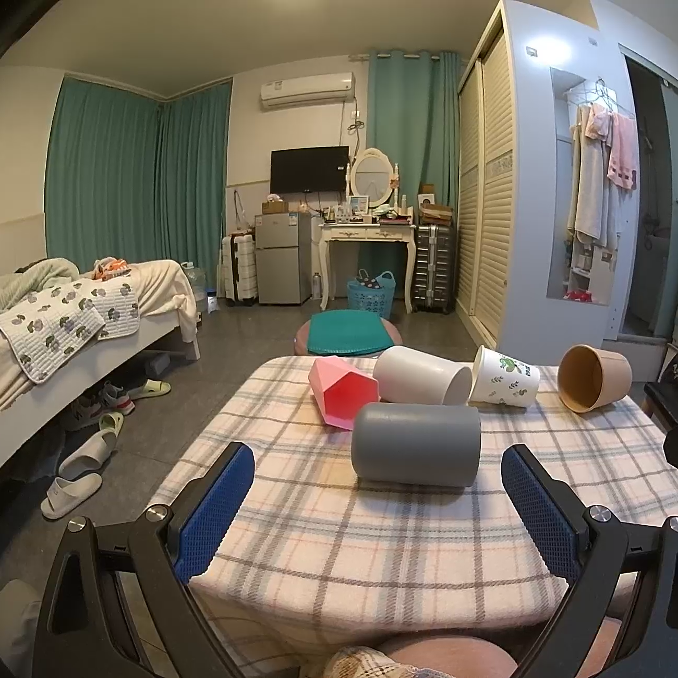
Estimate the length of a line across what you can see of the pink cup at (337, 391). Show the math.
Physical span ≈ 6.1 cm
Edges: (322, 417), (353, 366)
Apparent span = √((353 - 322)² + (417 - 366)²) = 60 px
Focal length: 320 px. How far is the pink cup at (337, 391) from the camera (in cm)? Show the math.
Depth = focal length · physical span / apparent span = 320 · 6.1 / 60 = 32.5 cm
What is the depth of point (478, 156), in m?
1.767
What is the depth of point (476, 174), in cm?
185.5
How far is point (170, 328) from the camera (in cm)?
138.2
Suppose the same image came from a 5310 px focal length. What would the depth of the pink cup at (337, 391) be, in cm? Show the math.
Depth = focal length · physical span / apparent span = 5310 · 6.1 / 60 = 539.8 cm
